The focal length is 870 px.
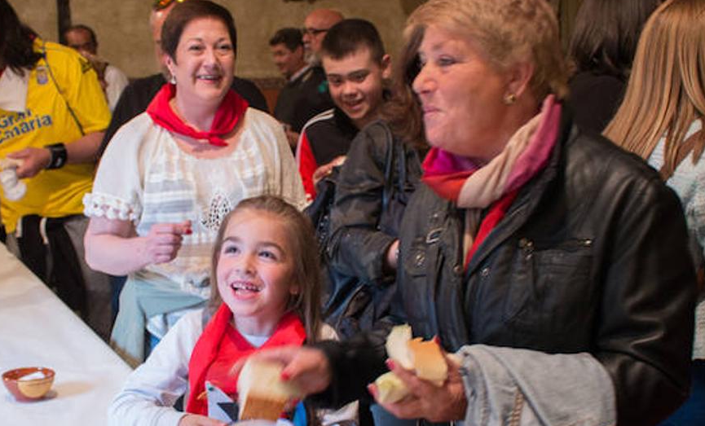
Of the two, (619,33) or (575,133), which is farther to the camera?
(619,33)

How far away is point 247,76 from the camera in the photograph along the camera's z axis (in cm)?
730

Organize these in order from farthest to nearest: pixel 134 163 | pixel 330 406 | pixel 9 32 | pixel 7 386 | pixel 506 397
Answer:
pixel 9 32 → pixel 134 163 → pixel 7 386 → pixel 330 406 → pixel 506 397

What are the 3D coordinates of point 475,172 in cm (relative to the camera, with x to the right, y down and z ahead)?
(20, -7, 142)

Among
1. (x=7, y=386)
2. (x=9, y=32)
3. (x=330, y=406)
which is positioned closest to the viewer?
(x=330, y=406)

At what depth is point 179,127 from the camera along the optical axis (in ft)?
7.93

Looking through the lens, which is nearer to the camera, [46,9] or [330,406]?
[330,406]

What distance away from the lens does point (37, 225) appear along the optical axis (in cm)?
354

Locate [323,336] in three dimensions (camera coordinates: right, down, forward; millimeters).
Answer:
(-67, 290, 2019)

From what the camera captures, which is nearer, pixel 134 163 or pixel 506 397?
pixel 506 397

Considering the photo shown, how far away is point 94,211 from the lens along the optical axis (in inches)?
93.8

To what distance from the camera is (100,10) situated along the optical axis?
6778 mm

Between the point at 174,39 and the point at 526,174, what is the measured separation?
4.62 ft

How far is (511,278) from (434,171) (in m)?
0.25

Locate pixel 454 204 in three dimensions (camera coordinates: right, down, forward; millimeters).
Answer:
(175, -14, 1506)

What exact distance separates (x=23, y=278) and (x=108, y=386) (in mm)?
1261

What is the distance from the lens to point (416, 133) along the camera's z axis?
2115 mm

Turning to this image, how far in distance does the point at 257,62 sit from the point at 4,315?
5017 mm

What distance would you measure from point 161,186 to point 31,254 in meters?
1.48

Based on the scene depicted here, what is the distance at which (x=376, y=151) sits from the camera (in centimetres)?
230

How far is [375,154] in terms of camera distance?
2305 mm

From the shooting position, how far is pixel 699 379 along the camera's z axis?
88.7 inches

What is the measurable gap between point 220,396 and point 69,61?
7.34 ft
